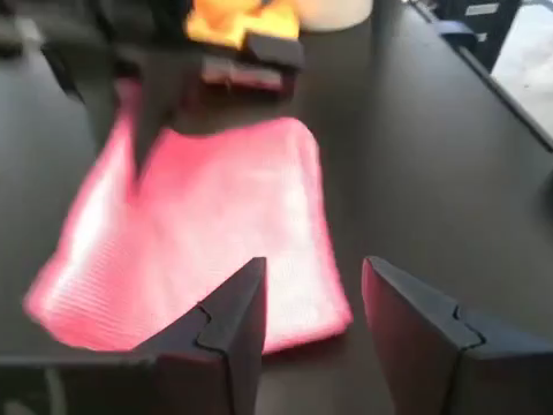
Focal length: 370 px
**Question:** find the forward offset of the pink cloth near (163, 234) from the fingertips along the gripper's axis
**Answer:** 10.5 cm

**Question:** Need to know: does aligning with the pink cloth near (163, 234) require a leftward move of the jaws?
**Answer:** Yes

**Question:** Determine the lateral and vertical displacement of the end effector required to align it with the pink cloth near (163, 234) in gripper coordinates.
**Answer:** Left: 8.1 cm / down: 3.3 cm

